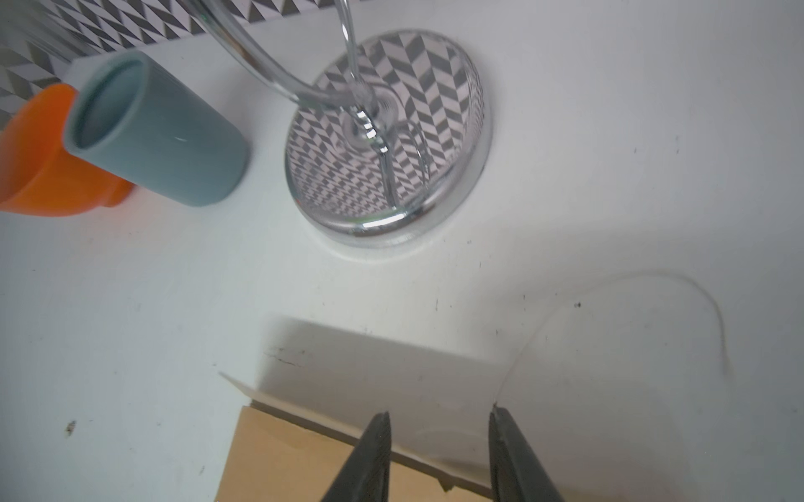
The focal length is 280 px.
How far the fingers are from the grey-blue cup? Answer in cm. Return JSON.
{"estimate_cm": 23.2}

